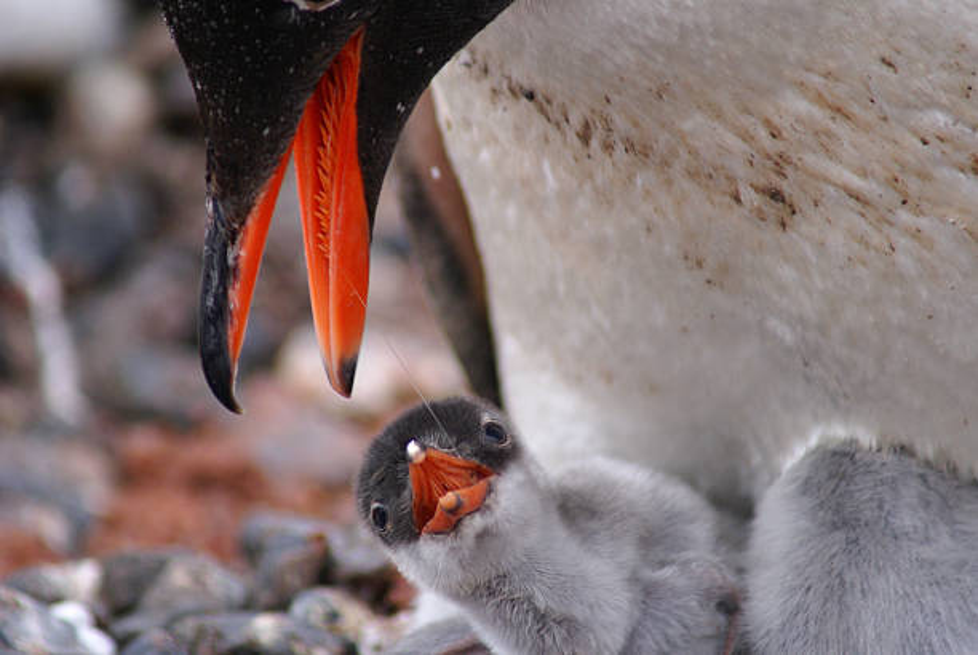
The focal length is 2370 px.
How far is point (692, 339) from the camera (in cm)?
43.9
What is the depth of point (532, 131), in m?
0.426
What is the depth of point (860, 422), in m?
0.427
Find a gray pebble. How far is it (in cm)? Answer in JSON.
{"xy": [182, 595], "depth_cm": 49.9}
